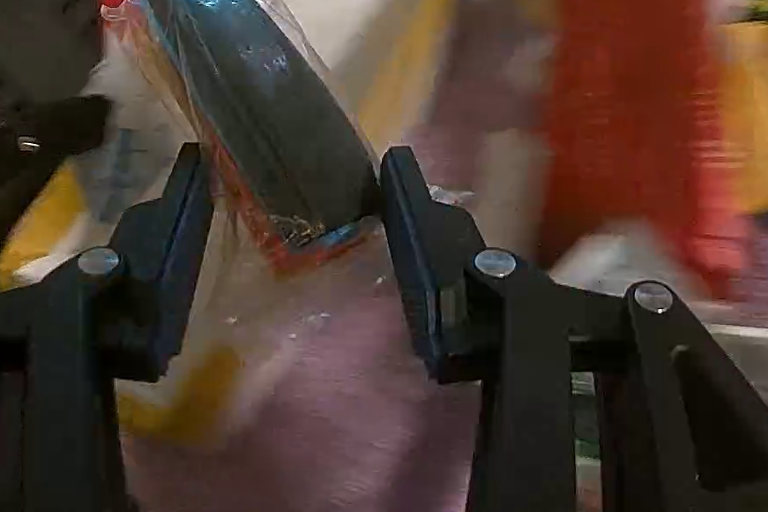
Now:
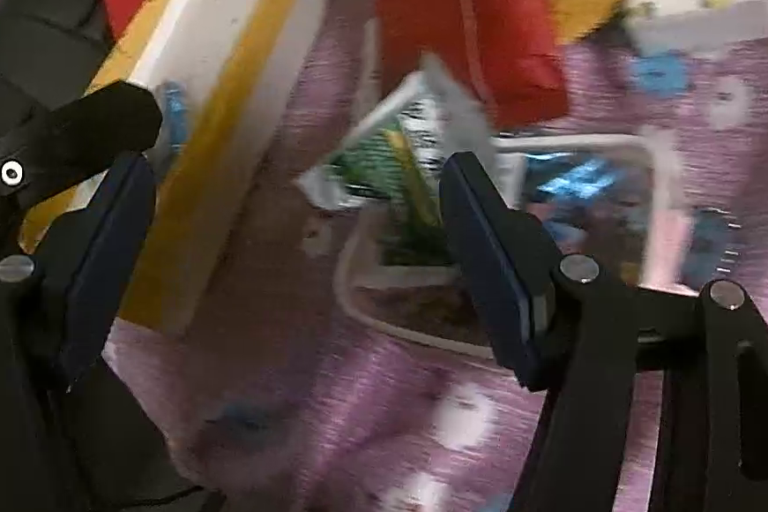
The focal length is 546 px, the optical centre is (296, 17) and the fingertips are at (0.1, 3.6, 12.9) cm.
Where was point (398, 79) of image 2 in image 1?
[583, 229]
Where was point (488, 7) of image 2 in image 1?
[680, 172]
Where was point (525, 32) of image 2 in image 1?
[720, 209]
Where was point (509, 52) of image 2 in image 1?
[695, 229]
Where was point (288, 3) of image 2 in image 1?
[390, 76]
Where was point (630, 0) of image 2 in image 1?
out of view
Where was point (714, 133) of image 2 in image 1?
out of view
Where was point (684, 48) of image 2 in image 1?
out of view
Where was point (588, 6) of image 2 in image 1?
[766, 187]
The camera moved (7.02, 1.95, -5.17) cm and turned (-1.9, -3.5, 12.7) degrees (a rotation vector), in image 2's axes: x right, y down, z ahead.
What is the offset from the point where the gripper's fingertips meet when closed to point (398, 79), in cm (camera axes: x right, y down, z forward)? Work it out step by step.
Match in image 1: (583, 229)
Lens distortion: too large to triangulate
Depth ≈ 20.2 cm
Right of the camera = (x − centre x) × depth / focal length = (398 − 296) × 20.2 / 546 = 3.8 cm
Down from the camera = (y − centre y) × depth / focal length = (79 − 17) × 20.2 / 546 = 2.3 cm
From the fingertips = (right, down, depth) − fingertips = (3.8, 2.3, 20.2) − (0.1, 3.6, 12.9) = (3.7, -1.3, 7.3) cm
Between the fingers? no
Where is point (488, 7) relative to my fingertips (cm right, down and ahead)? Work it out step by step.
Match in image 1: (680, 172)
Lens distortion: too large to triangulate
Depth ≈ 17.6 cm
Right of the camera ≈ 6.5 cm
Down from the camera ≈ -0.4 cm
From the fingertips = (right, down, depth) − fingertips = (6.5, -0.4, 17.6) − (0.1, 3.6, 12.9) = (6.4, -4.0, 4.7) cm
Between the fingers? no
